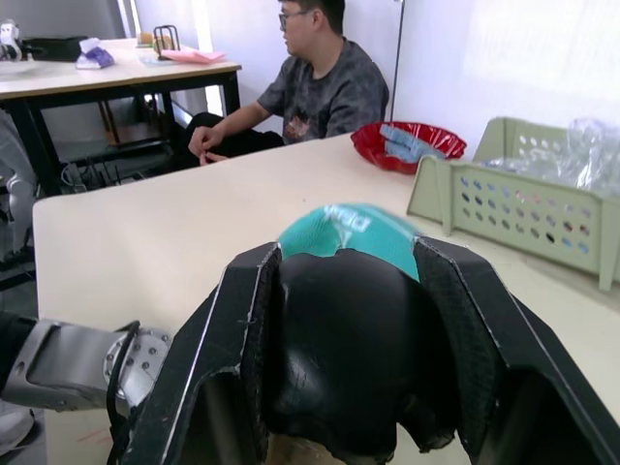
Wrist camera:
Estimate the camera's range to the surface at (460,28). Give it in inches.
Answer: about 32 in
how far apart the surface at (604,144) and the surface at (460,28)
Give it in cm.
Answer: about 44 cm
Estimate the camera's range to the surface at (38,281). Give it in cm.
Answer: about 49 cm
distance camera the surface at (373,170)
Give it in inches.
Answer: about 30 in
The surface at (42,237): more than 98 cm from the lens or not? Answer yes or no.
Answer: no
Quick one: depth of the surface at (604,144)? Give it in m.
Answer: about 0.50 m
